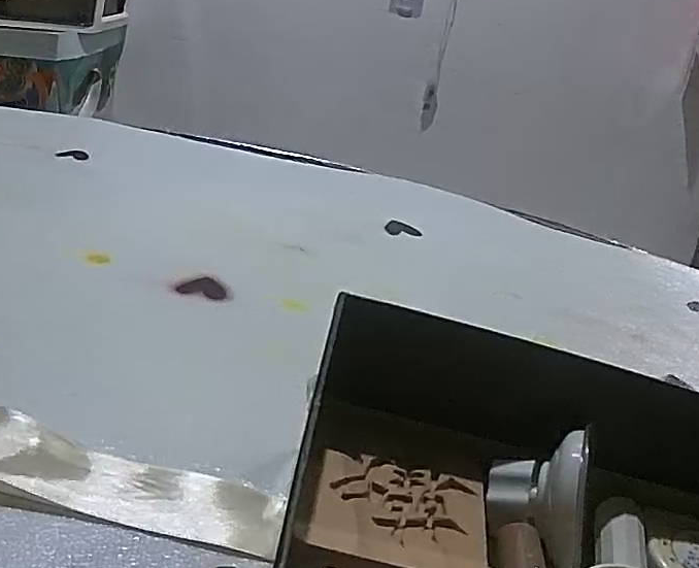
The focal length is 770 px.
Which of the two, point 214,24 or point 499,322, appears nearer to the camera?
point 499,322

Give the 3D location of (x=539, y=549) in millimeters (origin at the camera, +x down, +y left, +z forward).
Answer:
(88, -66, 244)

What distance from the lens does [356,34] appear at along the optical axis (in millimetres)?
1324

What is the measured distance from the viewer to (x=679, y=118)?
133.8 centimetres

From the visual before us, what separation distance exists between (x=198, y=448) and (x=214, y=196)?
287mm

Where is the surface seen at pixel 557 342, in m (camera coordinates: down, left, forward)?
(0.033, -0.128, 0.460)

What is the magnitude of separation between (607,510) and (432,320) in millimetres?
104

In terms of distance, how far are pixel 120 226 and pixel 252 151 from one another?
0.753 ft

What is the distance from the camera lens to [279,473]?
0.938 feet

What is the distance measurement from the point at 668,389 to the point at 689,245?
1.278 metres

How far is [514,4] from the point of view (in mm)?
1286

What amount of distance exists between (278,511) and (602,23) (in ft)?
4.127

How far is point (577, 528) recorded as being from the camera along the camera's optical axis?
248mm

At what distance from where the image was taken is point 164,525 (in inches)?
9.63

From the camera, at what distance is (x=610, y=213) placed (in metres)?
1.418

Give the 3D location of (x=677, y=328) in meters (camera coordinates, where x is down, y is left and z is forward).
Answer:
(0.026, -0.248, 0.542)

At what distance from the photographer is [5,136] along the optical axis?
1.896 ft

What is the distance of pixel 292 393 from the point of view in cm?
34.0

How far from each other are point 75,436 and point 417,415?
0.431 feet

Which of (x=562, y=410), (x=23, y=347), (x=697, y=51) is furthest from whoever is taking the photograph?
(x=697, y=51)

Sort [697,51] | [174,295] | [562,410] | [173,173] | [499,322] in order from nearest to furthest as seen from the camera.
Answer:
[562,410] → [174,295] → [499,322] → [173,173] → [697,51]

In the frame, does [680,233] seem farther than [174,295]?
Yes

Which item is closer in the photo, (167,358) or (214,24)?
(167,358)
